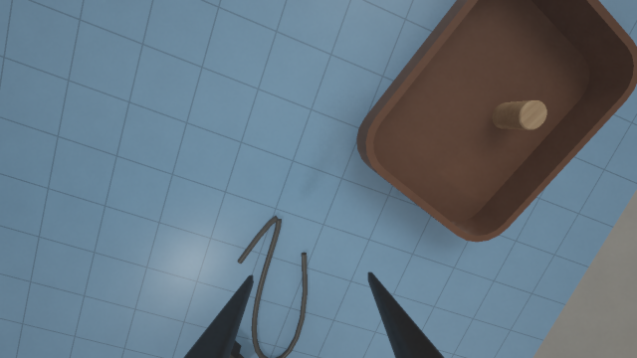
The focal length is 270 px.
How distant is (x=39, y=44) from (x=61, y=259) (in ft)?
0.538

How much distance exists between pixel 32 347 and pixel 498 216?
0.410m

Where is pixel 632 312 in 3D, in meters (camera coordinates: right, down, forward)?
(0.435, 0.186, 0.375)

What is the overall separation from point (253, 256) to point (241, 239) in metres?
0.018

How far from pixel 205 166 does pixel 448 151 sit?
0.195m

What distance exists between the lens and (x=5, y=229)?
21.4 centimetres

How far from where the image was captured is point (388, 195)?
0.227m

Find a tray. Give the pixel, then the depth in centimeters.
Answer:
(465,95), 21.0 centimeters

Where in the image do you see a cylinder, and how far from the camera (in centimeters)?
(520, 114), 18.8 centimeters

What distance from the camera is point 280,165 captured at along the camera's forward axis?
21.6 centimetres

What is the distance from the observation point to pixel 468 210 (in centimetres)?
23.1

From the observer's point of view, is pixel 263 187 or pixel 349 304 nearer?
pixel 263 187

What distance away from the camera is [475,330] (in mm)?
262

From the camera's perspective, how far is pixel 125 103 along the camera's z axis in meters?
0.200

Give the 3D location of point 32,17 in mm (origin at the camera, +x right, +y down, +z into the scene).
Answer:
(-195, -110, 184)

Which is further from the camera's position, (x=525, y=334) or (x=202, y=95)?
(x=525, y=334)

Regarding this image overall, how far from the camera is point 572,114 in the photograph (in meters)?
0.213

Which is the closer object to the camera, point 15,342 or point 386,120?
point 386,120

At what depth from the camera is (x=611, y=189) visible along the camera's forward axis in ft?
0.783
